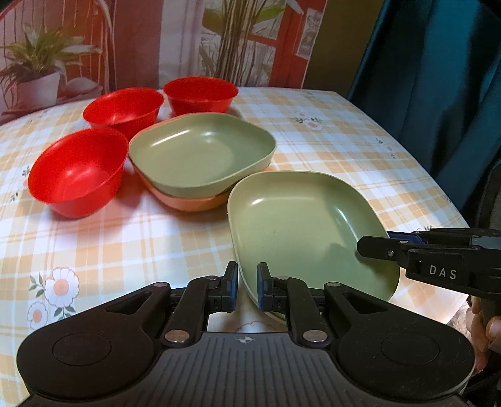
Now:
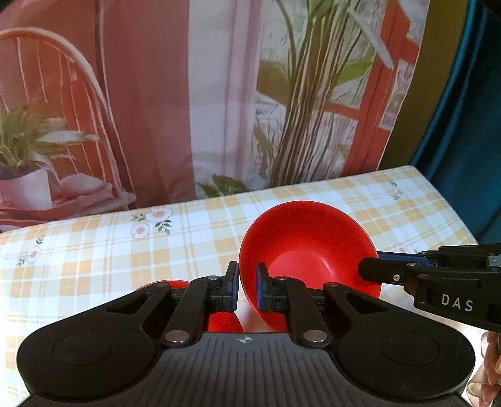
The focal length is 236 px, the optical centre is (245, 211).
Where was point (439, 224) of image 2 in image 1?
[348, 116]
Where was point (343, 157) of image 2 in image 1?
[267, 74]
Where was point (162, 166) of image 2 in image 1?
[138, 73]
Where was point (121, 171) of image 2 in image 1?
[111, 76]
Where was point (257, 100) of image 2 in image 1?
[202, 31]
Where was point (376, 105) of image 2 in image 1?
[291, 39]
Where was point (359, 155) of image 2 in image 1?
[281, 74]
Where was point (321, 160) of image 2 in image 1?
[249, 75]
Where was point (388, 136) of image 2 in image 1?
[306, 63]
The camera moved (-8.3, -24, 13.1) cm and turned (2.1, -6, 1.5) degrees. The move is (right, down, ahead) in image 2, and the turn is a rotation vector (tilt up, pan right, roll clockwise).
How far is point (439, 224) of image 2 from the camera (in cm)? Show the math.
Same point in image 1: (348, 116)
Lens distortion: too large to triangulate
Estimated depth ≈ 33.3 cm
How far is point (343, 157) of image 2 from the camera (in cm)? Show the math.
Same point in image 1: (267, 74)
Lens distortion: too large to triangulate
Estimated depth ≈ 41.6 cm
